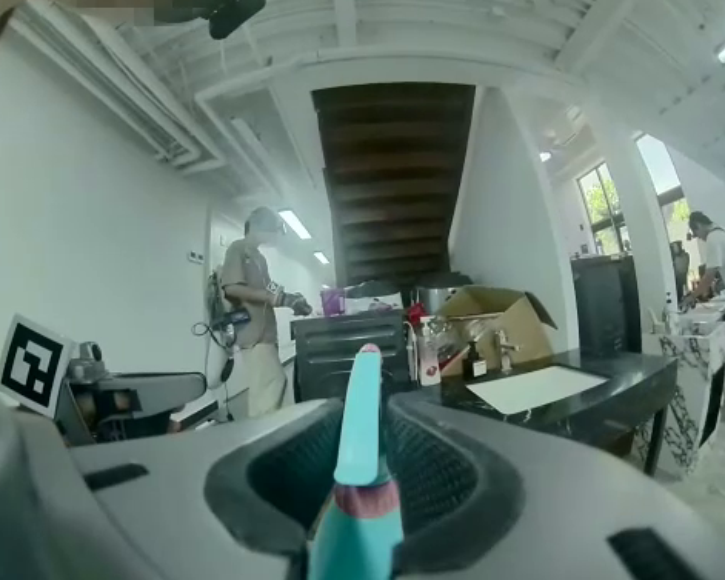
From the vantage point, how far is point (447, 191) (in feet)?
6.730

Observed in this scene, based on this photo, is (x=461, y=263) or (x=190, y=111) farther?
(x=461, y=263)

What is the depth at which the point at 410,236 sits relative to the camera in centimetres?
247.0

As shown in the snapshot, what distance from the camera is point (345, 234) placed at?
248.6 centimetres

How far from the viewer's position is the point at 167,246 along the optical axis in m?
1.555

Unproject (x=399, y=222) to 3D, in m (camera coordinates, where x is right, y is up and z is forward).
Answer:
(0.404, 0.745, 2.473)

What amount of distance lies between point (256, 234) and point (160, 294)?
3.019 ft

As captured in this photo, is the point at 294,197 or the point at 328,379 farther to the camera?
the point at 294,197

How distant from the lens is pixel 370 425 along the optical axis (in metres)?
0.095

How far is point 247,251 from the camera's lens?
1352 millimetres

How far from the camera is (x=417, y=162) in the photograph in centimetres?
185.7

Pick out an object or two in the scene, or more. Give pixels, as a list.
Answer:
- bottle (354, 545)

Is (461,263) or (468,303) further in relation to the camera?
(461,263)

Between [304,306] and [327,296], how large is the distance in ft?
0.572

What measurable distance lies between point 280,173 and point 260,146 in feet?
1.496

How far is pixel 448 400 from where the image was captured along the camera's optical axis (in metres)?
0.631

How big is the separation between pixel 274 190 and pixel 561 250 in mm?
2603

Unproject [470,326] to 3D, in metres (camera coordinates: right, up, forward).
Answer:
(0.550, -0.190, 1.114)
